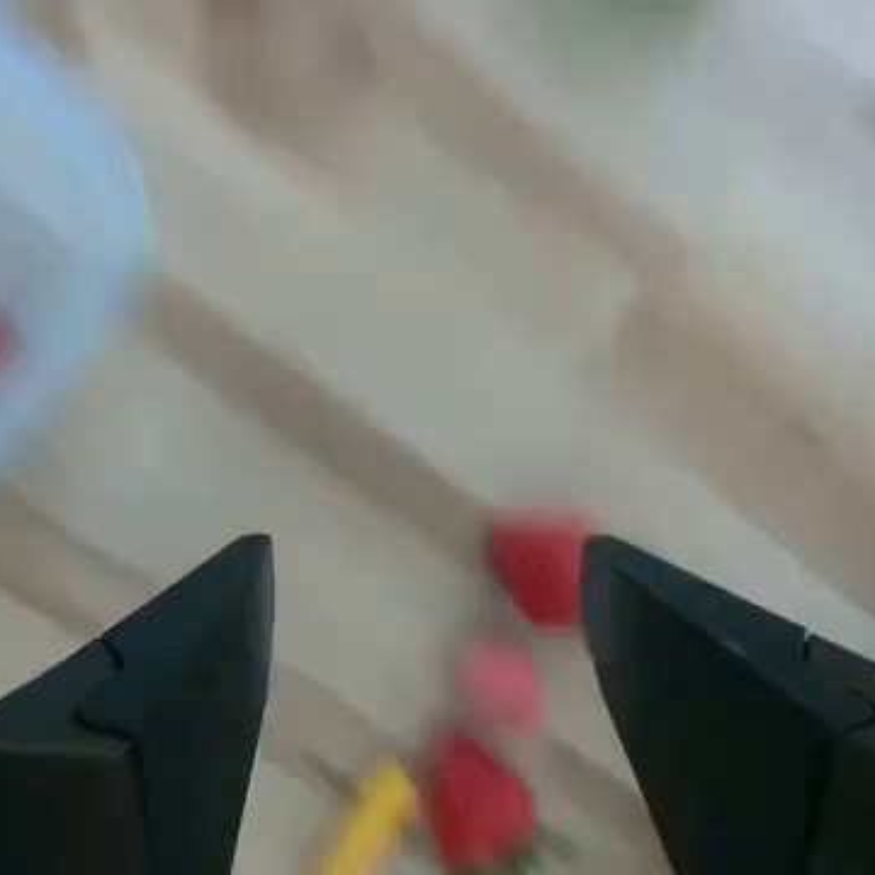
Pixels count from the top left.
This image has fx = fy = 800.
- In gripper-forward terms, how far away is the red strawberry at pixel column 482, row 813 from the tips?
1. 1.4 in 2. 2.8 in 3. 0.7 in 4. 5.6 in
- 2. 2.8 in
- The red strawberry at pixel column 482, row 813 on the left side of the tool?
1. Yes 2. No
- 2. No
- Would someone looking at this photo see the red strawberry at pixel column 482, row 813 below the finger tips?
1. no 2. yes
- 2. yes
